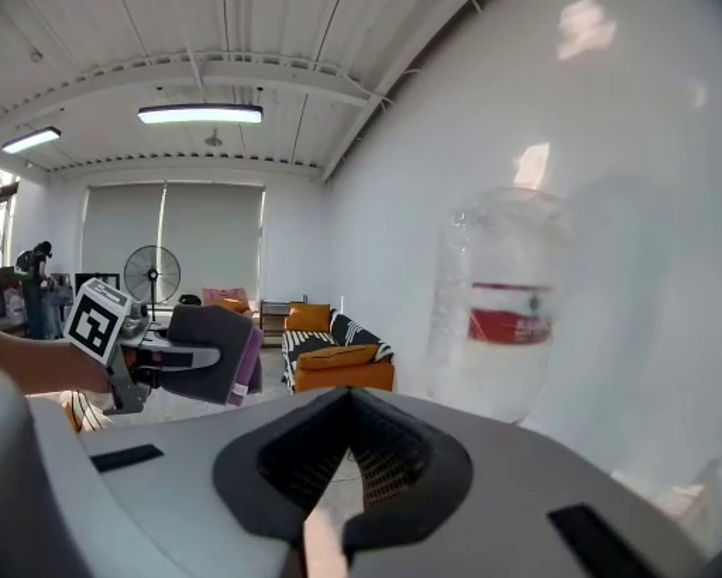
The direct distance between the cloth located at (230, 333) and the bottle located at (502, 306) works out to 42 cm.
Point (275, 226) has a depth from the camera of 306 cm.
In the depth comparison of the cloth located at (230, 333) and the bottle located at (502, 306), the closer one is the cloth.
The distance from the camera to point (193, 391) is 23 cm.
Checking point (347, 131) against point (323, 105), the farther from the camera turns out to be point (347, 131).
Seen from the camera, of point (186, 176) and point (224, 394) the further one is point (186, 176).
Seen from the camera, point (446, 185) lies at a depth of 102 cm.
